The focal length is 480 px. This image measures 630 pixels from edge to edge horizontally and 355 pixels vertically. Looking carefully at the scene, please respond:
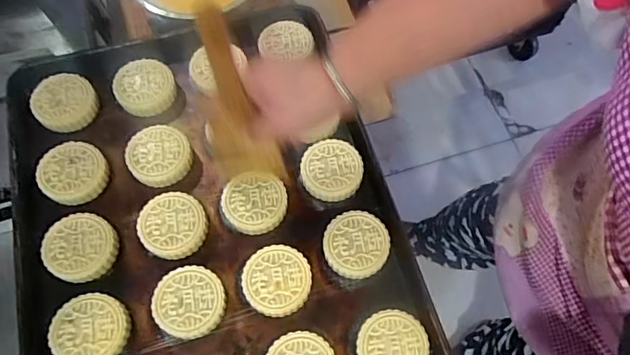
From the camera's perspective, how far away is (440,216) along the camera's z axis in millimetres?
1059

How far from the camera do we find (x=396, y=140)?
136.8cm

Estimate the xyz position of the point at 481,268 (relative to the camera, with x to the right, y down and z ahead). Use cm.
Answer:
(38.2, 20.9, 108.8)

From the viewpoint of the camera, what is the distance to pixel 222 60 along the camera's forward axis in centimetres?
41.4

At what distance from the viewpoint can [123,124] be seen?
0.611 metres

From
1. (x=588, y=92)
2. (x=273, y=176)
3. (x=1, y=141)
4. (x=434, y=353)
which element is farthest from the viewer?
(x=588, y=92)

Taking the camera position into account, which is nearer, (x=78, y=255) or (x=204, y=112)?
(x=78, y=255)

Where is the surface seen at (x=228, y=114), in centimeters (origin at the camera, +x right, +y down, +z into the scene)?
(-8.4, -6.1, 46.5)

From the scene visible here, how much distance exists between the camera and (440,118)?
54.33 inches

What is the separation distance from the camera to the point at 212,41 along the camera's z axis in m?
0.402

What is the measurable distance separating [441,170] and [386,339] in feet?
3.100

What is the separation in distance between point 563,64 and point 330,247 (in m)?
1.268

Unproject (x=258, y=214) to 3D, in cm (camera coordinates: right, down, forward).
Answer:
(-6.2, 4.1, 53.3)

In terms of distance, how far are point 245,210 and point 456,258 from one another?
0.721 metres

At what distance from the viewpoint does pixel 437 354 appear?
491 millimetres

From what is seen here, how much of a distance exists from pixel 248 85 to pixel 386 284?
25.7 cm

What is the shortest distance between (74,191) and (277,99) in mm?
270

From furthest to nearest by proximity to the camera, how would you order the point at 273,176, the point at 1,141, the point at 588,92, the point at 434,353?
the point at 588,92
the point at 1,141
the point at 273,176
the point at 434,353

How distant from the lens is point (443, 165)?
1365 millimetres

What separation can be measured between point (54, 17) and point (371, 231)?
1.825 feet

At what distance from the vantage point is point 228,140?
498 mm

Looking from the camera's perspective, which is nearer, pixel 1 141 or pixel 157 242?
pixel 157 242

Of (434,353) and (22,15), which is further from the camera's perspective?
(22,15)
